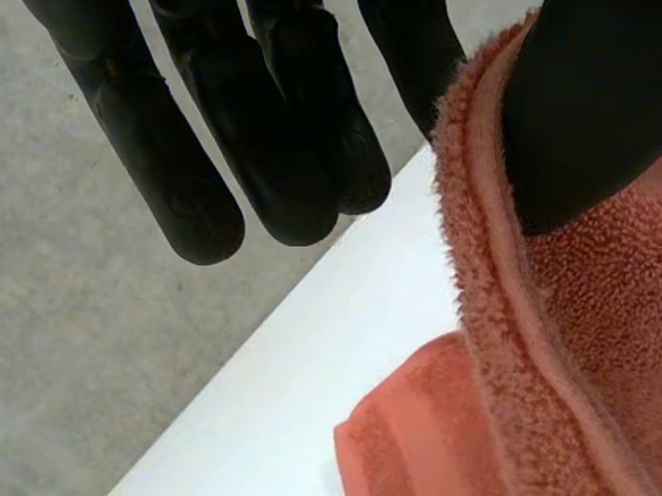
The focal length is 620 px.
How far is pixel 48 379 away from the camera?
0.667m

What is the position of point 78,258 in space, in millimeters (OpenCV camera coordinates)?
(-263, 11, 662)

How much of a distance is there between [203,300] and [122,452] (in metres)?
0.189

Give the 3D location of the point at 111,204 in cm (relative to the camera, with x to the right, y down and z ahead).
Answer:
(-23.0, -4.6, 66.7)

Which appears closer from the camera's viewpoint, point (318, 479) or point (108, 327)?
point (318, 479)

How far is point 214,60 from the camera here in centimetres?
12.5

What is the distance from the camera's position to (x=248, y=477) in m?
0.504

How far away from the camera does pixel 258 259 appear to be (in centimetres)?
73.4

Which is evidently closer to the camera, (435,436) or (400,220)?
(435,436)

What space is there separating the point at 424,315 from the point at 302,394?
0.132 metres

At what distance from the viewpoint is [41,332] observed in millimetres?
659

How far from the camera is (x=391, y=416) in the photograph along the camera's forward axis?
403 millimetres

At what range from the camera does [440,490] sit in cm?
33.9

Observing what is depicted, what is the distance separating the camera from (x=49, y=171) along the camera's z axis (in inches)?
25.23

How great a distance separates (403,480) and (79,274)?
444 millimetres

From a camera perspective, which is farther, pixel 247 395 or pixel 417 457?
pixel 247 395

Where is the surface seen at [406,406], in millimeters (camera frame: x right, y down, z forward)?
(49, 103, 398)

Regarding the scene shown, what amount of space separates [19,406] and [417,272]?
0.438 metres

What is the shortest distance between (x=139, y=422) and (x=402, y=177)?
417 mm

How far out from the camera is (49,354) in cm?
66.4

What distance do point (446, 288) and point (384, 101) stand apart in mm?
347
